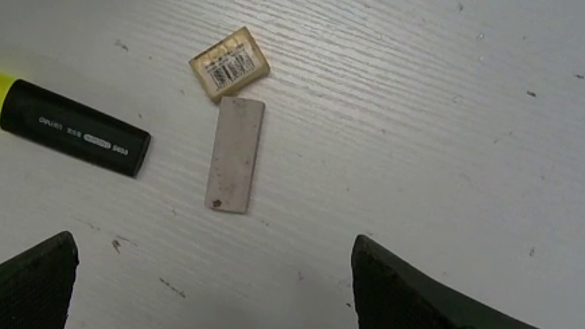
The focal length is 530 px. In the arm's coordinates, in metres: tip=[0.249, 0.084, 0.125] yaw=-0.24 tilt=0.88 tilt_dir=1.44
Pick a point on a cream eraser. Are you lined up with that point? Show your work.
Cream eraser: at (234, 154)
Spot straight below the gripper: (253, 217)
Gap right in the image: about -0.009 m
Gap up in the image: about 0.031 m
Image right, in the arm's axes = (cos(yaw), sin(yaw)) = (cos(-0.24), sin(-0.24)) = (0.971, -0.238)
Image up, in the arm's axes = (-sin(yaw), cos(yaw)) = (0.238, 0.971)
Move = gap right * image right + gap up * image up = -0.009 * (0.971, -0.238) + 0.031 * (0.238, 0.971) = (-0.001, 0.032) m
New position = tip + move = (0.249, 0.084) + (-0.001, 0.032) = (0.248, 0.116) m
Distance to move = sqrt((-0.001)^2 + 0.032^2) = 0.032 m
Lined up (within 0.02 m)? 0.032 >= 0.02, so no
